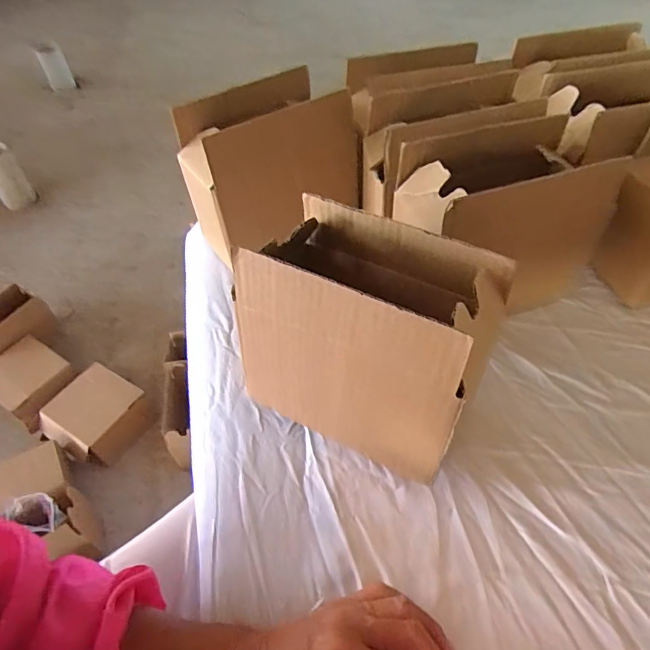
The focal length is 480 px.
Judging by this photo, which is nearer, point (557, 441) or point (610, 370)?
point (557, 441)

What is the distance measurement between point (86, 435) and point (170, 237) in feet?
2.571

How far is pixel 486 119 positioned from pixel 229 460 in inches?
14.90

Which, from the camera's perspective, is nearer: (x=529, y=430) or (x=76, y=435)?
(x=529, y=430)

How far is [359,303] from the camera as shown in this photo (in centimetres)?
28.7

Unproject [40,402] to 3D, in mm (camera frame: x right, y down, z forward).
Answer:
(-666, 182, 1121)

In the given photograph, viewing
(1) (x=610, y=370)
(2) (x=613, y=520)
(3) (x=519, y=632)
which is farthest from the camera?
(1) (x=610, y=370)

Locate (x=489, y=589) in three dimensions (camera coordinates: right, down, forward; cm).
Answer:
(11.4, 18.3, 33.0)

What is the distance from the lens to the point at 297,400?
1.298 ft

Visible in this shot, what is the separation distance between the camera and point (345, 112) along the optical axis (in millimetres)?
495

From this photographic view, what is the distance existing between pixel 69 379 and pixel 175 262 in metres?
0.537

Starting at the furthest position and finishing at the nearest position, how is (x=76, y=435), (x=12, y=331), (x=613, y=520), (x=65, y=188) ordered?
(x=65, y=188)
(x=12, y=331)
(x=76, y=435)
(x=613, y=520)

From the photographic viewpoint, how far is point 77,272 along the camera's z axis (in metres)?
1.602

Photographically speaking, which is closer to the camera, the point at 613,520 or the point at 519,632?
the point at 519,632

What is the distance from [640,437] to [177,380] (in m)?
0.888

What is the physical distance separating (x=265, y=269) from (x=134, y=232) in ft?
5.197

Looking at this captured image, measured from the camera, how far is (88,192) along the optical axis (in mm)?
1848

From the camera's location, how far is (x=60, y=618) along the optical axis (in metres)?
0.295

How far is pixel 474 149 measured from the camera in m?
0.446

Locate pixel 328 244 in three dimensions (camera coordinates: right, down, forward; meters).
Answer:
(0.003, -0.067, 0.404)

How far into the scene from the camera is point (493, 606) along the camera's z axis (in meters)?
0.323

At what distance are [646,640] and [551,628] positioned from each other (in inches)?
2.30

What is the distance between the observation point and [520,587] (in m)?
0.331
